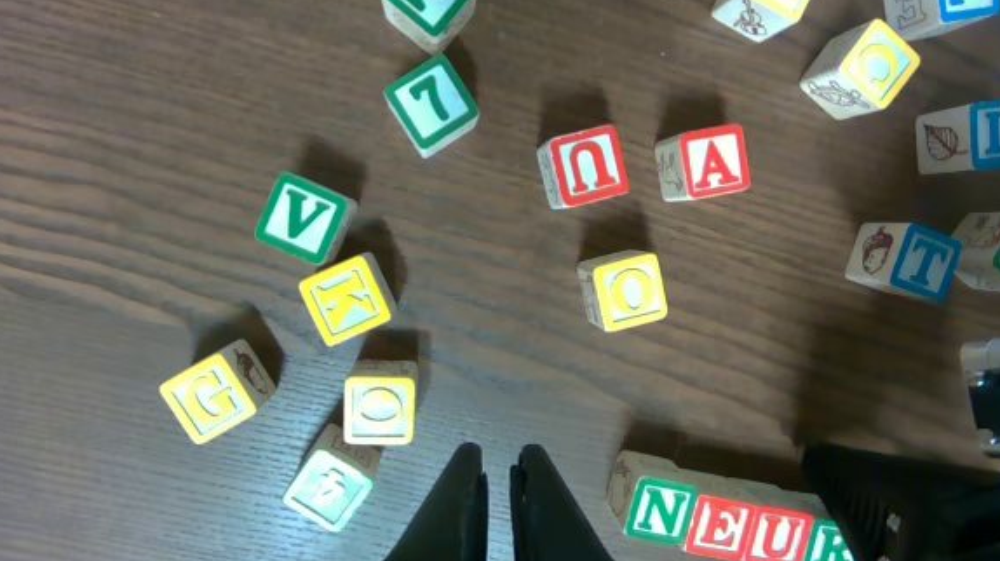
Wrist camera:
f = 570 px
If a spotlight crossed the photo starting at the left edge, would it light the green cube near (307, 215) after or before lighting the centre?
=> Before.
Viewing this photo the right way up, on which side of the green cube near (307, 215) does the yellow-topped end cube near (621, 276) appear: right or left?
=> Right.
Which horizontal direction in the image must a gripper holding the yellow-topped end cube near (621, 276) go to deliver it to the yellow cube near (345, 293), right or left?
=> Left.
